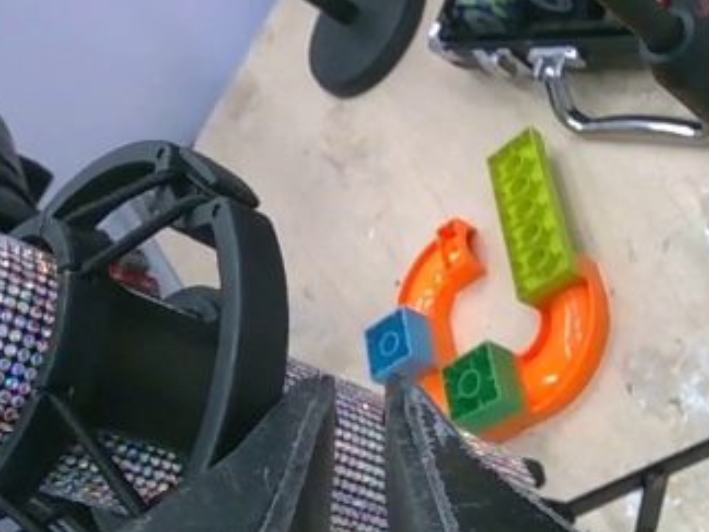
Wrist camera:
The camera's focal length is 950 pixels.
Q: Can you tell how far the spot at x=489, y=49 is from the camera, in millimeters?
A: about 524 millimeters
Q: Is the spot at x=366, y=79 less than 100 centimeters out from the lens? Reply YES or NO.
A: YES
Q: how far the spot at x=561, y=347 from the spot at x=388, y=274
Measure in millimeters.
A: about 160 millimeters
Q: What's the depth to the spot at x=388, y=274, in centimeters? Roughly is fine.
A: about 59 centimeters
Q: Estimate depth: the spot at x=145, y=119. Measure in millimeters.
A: about 870 millimeters
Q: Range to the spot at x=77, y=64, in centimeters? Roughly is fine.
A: about 82 centimeters
